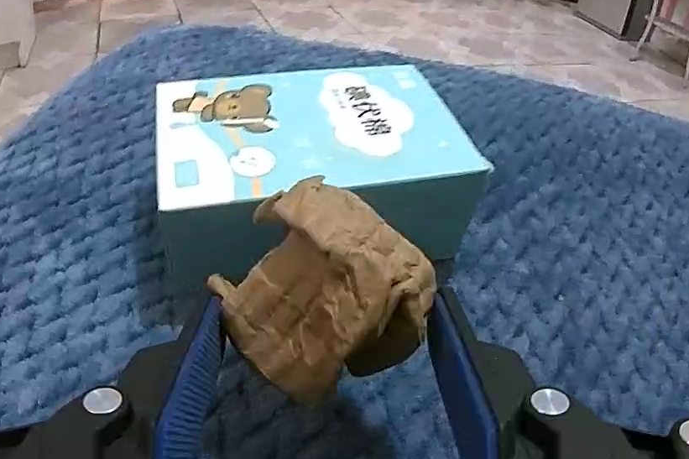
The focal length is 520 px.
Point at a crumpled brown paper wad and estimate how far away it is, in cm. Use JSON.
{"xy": [333, 305], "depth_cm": 10.7}
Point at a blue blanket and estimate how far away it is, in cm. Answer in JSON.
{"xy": [618, 247], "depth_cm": 20.4}
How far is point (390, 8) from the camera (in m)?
2.10
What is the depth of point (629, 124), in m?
0.28
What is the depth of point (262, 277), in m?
0.12
